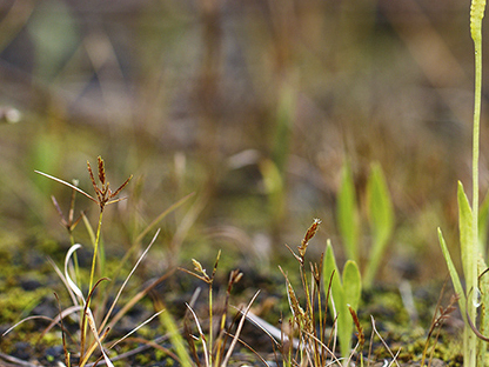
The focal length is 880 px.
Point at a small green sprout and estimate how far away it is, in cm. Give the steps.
Pixel: (342, 298)
Edges: (330, 240), (348, 358)
Size in the image = √((348 - 330)² + (358 - 240)²) = 119 px
True size ≈ 2.6 cm
Depth = focal length × true size / size in the image = 880 × 2.6 / 119 = 19.2 cm
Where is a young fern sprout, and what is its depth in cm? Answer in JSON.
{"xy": [470, 209], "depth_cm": 18.1}
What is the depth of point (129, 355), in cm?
20.1
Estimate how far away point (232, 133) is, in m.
0.331
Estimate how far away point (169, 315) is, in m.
0.213
